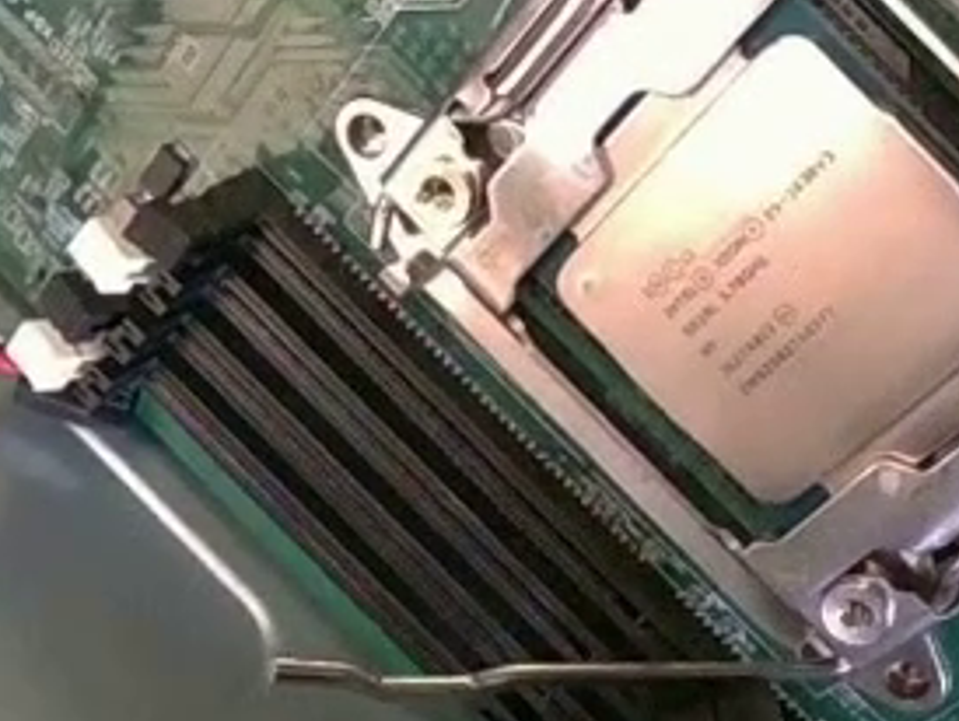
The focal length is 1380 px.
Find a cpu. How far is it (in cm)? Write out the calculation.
Pixel: (799, 299)
Opposite edges: (645, 397), (926, 154)
Size in the image = √((926 - 645)² + (397 - 154)²) = 371 px
Actual size ≈ 4.3 cm
Distance from the camera = focal length × actual size / size in the image = 1380 × 4.3 / 371 = 16.0 cm
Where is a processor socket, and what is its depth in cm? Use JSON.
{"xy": [887, 257], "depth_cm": 14.6}
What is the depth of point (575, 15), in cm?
15.0
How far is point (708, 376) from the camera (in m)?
0.159
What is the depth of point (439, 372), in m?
0.180
